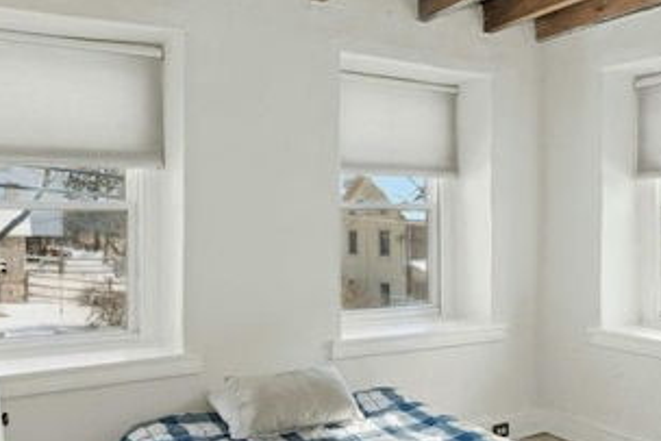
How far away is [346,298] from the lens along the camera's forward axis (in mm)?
3486

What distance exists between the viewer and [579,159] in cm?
367

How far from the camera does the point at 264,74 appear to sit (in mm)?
2997

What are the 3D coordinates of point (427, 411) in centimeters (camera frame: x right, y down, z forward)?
(42, 84, 281)

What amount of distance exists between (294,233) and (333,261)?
26 cm

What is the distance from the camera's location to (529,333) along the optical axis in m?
3.82

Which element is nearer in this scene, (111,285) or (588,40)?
(111,285)

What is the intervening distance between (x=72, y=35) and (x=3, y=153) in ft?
1.89

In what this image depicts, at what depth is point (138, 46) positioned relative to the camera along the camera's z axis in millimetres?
2805

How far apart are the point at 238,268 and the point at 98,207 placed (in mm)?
672

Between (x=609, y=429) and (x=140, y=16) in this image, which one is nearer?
(x=140, y=16)

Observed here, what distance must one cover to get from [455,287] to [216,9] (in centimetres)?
206

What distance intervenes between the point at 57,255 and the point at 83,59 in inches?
33.2

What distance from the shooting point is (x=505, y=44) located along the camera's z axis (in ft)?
12.4

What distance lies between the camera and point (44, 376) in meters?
2.42

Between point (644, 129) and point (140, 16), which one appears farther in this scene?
point (644, 129)

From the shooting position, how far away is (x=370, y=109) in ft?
11.5

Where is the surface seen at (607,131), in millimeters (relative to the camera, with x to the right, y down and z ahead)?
(1461, -461, 3577)

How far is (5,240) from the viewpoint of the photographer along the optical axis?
8.77 feet

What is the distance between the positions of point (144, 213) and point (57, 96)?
0.62 meters

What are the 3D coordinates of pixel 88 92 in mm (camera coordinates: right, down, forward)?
(-1025, -533, 2707)
